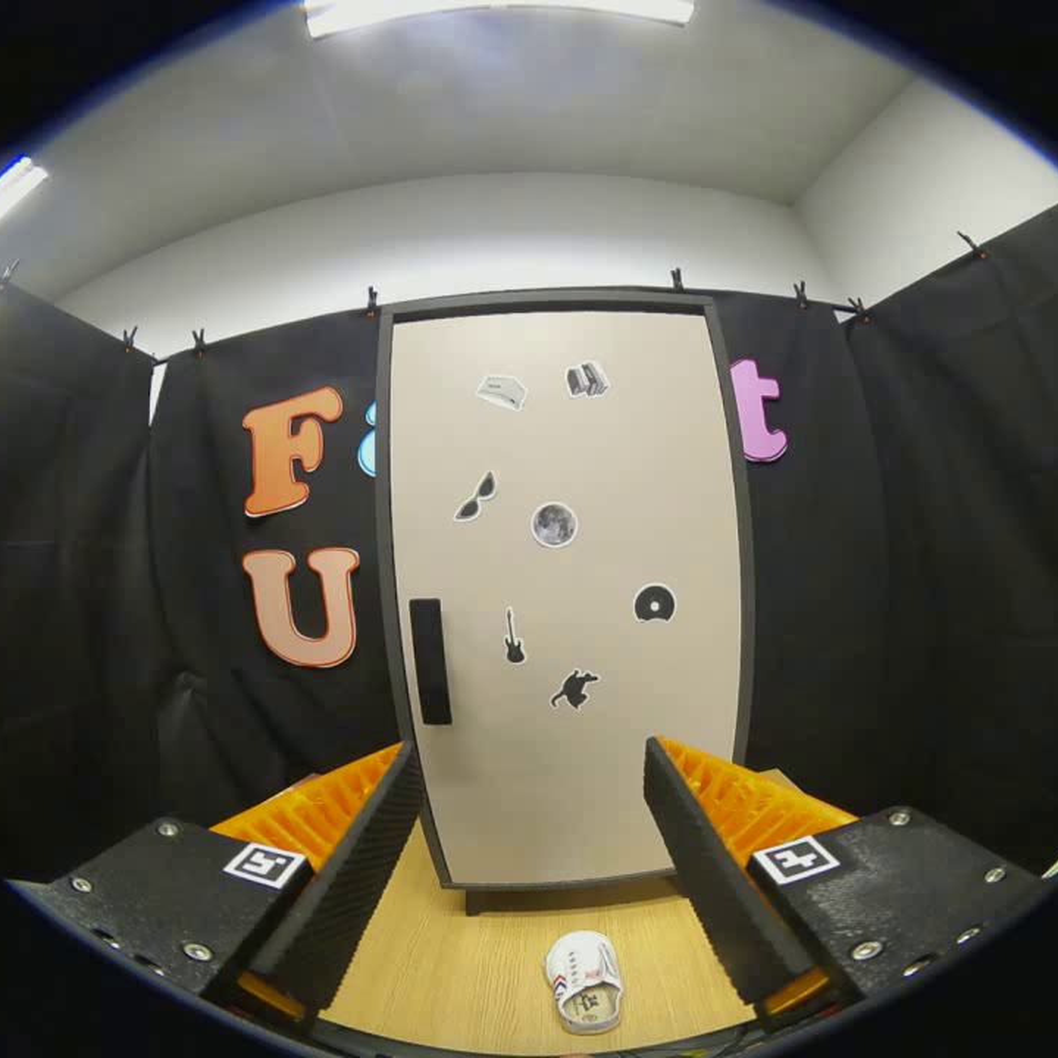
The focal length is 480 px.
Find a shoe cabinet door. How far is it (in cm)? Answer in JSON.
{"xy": [566, 588], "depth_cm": 48.1}
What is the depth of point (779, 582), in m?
1.04
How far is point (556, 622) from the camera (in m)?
0.48
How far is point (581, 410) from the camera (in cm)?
47.7
